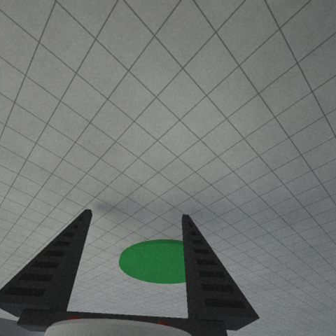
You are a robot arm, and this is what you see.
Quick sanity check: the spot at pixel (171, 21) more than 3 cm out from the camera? yes
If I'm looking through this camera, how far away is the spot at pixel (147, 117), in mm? 89 mm
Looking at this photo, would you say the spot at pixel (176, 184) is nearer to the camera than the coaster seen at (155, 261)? yes
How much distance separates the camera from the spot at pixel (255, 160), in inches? 4.3 in
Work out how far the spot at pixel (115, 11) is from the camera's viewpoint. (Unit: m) 0.063 m
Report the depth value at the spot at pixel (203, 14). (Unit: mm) 66 mm
